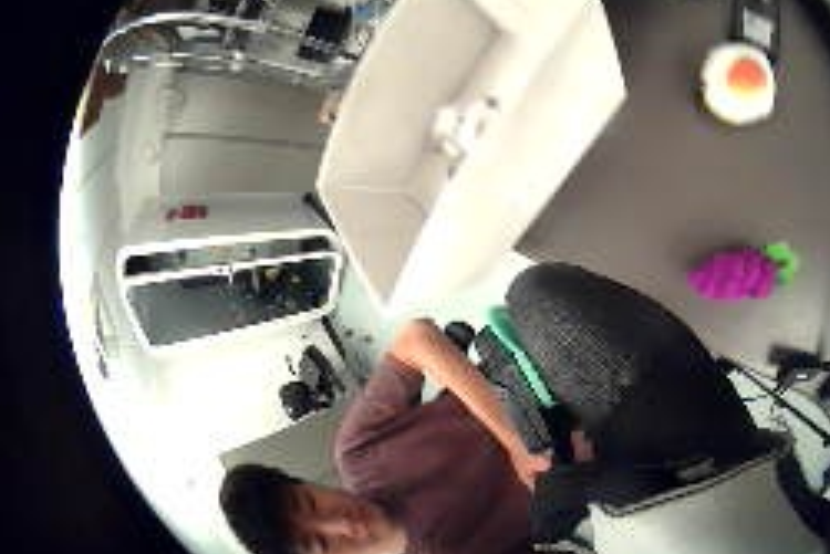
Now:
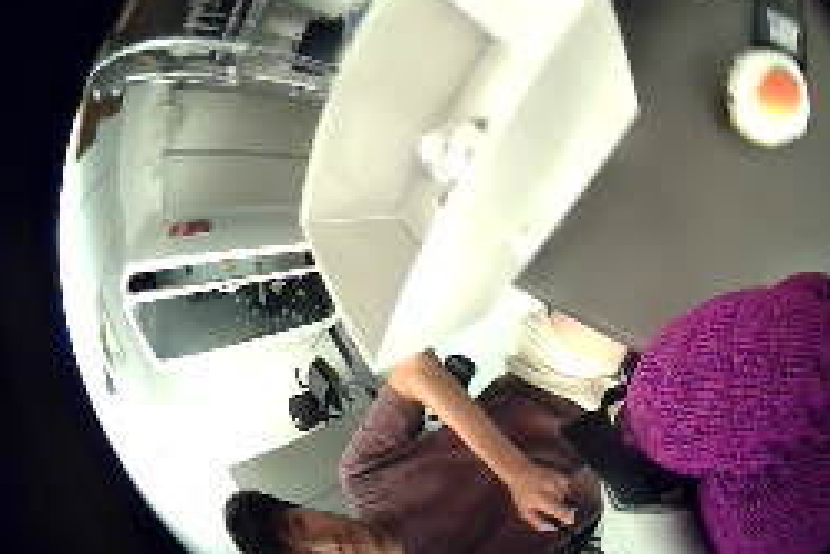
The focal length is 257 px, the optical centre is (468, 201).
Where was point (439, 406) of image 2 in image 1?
[440, 371]
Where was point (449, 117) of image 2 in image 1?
[460, 98]
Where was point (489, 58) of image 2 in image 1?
[498, 47]
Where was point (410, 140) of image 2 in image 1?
[425, 117]
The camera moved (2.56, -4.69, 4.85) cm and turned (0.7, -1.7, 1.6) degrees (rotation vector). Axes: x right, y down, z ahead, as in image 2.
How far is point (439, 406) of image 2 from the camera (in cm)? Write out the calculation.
Match in image 1: (440, 371)
Lens distortion: too large to triangulate
Depth ≈ 34.7 cm
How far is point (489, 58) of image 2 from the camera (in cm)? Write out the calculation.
Match in image 1: (498, 47)
Lens distortion: too large to triangulate
Depth ≈ 38.5 cm
